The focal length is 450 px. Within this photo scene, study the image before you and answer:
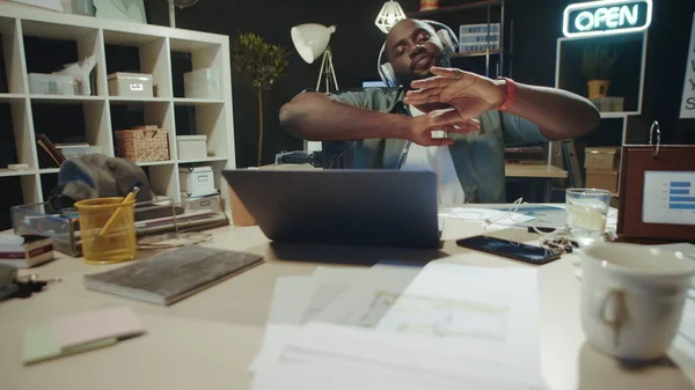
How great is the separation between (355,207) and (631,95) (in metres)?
3.91

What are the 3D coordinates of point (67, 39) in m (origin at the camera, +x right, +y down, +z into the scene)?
(-1.75, -0.97, 2.82)

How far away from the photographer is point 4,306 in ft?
2.16

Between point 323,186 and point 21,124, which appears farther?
point 21,124

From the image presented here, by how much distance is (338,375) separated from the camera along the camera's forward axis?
0.44 meters

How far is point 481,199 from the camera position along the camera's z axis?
179cm

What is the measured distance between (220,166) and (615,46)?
11.0ft

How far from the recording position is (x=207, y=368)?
1.55 feet

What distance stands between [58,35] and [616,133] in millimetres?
4208

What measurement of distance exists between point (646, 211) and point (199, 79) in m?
3.02

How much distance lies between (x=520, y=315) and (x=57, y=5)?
2903mm

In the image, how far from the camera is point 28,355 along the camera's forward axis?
498mm

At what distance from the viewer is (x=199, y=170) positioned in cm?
320

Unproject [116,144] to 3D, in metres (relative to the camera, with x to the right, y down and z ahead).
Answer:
(-1.49, -0.33, 2.91)

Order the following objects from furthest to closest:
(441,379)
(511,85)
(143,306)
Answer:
(511,85) > (143,306) > (441,379)

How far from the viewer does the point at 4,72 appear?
2.58 metres

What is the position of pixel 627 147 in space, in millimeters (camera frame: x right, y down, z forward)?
(581, -99, 938)

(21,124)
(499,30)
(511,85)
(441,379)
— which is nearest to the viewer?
(441,379)

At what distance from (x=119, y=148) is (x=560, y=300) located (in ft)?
9.47

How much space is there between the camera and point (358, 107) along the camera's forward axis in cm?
186

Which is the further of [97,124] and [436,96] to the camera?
[97,124]

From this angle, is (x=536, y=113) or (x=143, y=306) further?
(x=536, y=113)

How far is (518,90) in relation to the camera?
1388mm
